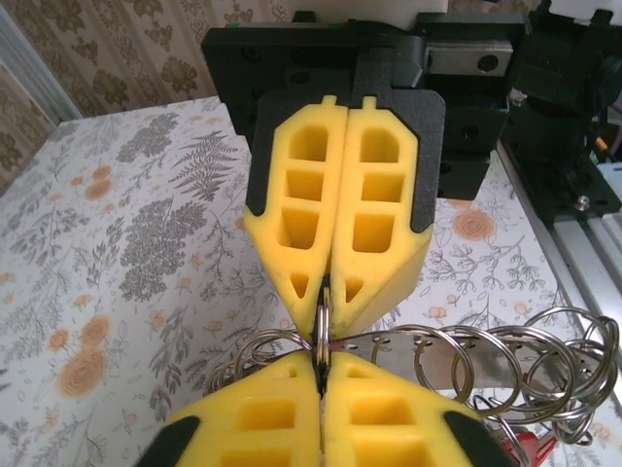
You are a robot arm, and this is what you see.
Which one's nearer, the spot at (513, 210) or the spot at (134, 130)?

spot at (513, 210)

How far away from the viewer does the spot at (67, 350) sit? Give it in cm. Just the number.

36.9

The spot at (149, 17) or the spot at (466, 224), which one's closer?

spot at (466, 224)

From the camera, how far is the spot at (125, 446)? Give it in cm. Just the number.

29.9

